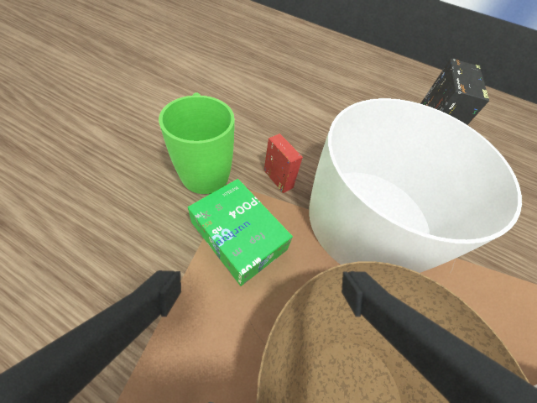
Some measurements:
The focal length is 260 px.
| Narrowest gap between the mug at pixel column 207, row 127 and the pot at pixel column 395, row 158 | 8.9 centimeters |
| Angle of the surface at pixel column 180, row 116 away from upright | 1° |
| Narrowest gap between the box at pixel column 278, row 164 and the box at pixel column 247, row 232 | 4.8 centimeters |
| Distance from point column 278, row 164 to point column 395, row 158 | 14.7 centimeters |
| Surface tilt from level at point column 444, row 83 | 90° |
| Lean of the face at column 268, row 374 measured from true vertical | 23° |
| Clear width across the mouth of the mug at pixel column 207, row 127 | 6.4 centimeters |
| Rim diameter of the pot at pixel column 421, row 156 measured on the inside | 15.8 centimeters |
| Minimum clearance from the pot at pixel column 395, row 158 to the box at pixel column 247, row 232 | 3.3 centimeters |
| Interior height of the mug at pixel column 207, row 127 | 8.2 centimeters |
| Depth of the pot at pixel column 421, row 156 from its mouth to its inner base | 10.4 centimeters |
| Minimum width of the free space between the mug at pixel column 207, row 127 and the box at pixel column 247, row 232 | 1.5 centimeters |
